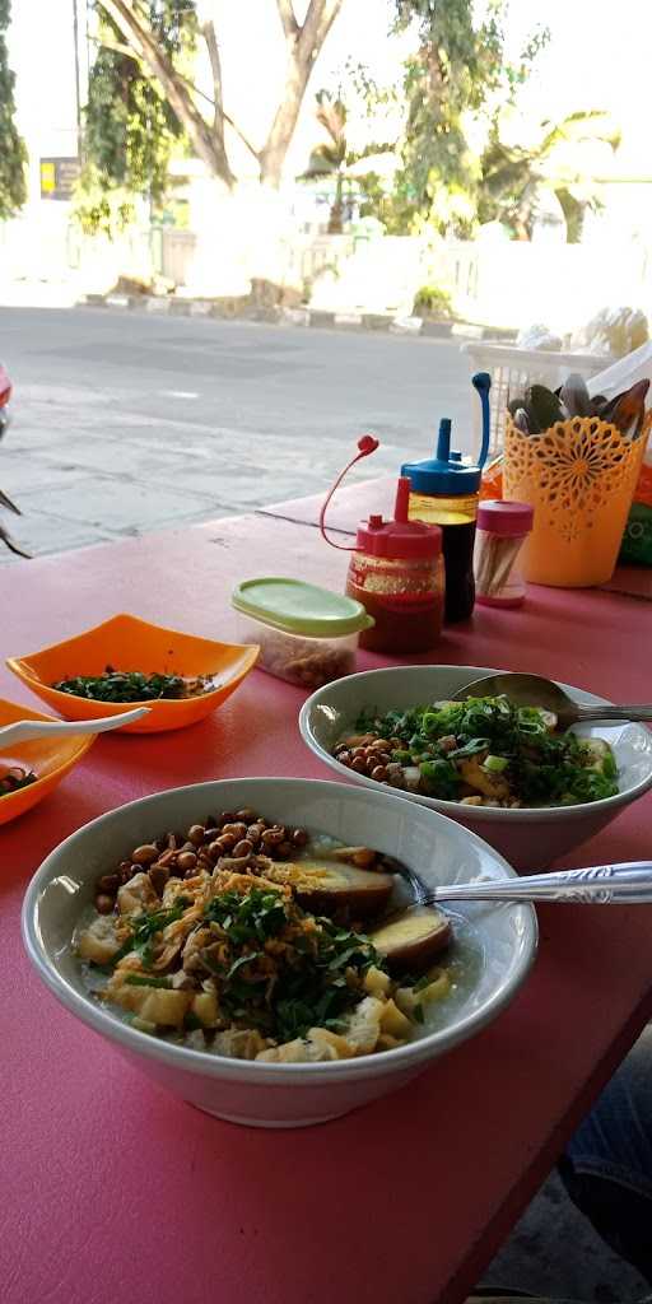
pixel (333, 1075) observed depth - 63.9 centimetres
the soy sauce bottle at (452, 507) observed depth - 114.0 centimetres
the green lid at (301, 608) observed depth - 101.9 centimetres
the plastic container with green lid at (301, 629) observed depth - 99.6 centimetres
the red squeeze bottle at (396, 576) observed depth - 106.2 centimetres
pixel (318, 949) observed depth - 69.8 centimetres
